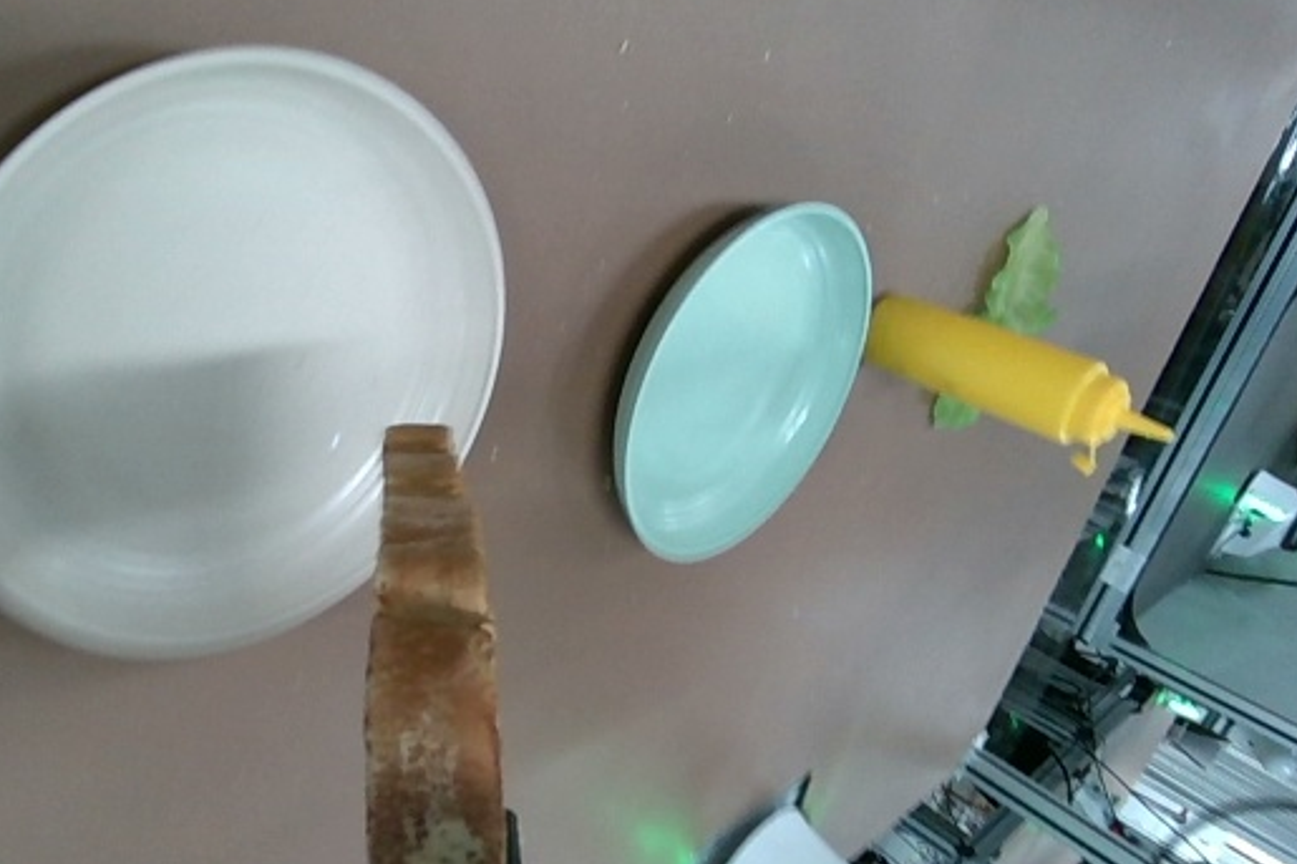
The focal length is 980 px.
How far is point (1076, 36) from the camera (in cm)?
65.6
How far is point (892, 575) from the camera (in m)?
0.884
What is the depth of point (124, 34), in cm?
26.7
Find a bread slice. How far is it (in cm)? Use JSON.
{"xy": [439, 837], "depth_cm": 11.7}
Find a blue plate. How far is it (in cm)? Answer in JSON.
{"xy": [746, 358], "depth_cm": 54.0}
